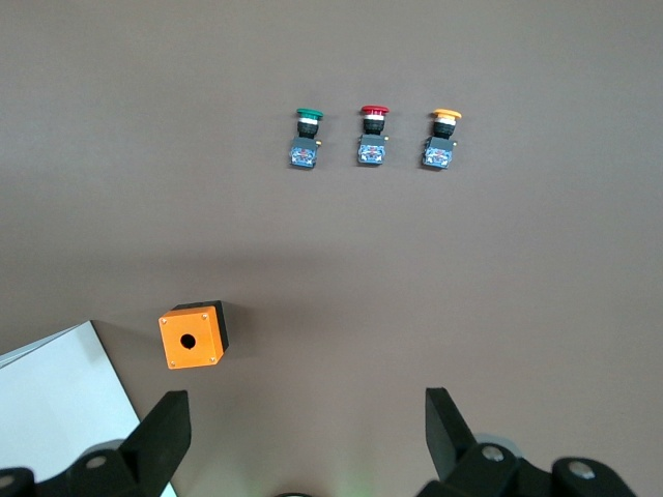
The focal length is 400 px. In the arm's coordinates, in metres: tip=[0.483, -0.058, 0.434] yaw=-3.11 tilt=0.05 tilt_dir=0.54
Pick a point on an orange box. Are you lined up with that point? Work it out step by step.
Orange box: at (194, 335)
Going straight down, the gripper lands at: (337, 248)
Offset right in the image ≈ -0.200 m
Offset up in the image ≈ -0.115 m
Image right, in the arm's axes = (cos(yaw), sin(yaw)) = (cos(-3.11), sin(-3.11)) = (-1.000, -0.032)
Image up, in the arm's axes = (-sin(yaw), cos(yaw)) = (0.032, -1.000)
Move = offset right × image right + offset up × image up = -0.200 × (-1.000, -0.032) + (-0.115) × (0.032, -1.000) = (0.196, 0.121) m
New position = tip + move = (0.483, -0.058) + (0.196, 0.121) = (0.679, 0.063) m
Length of the move = √(0.196² + 0.121²) = 0.230 m
Lined up (within 0.02 m)? 0.230 ≥ 0.02, so no
